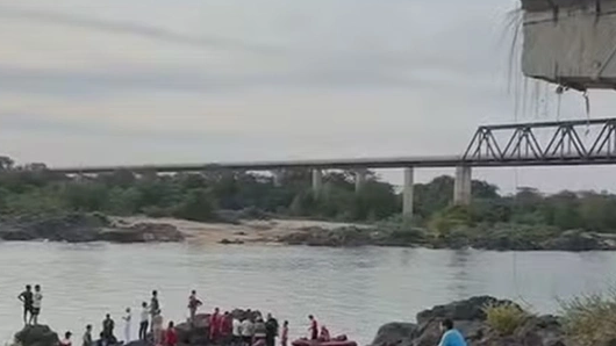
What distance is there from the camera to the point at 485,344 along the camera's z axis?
23.1 meters

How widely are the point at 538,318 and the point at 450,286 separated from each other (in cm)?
3030

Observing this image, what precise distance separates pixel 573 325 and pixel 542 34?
1421 cm

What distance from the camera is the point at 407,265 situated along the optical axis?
71497mm

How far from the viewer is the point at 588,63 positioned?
110ft

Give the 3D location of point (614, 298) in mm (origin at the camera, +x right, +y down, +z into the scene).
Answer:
(6831, 2824, 25295)

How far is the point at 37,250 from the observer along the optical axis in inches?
2965

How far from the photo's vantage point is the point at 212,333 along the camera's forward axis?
28.9 meters

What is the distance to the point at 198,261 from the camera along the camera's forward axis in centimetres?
6859

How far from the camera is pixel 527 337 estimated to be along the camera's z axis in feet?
74.0

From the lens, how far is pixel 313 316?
38.8 metres

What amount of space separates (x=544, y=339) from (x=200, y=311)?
18586 millimetres

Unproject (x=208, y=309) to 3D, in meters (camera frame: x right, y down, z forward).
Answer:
(-3.58, 4.92, 40.30)

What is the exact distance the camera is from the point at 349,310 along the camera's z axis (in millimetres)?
42427

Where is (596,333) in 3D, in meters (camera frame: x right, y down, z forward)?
(5.63, 3.15, 22.05)
